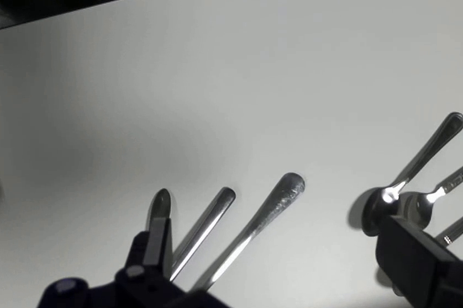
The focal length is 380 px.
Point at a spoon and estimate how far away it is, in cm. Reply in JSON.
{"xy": [382, 200], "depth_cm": 31.3}
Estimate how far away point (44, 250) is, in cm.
31.3
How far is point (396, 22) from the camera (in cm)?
32.8
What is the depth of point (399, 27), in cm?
32.8
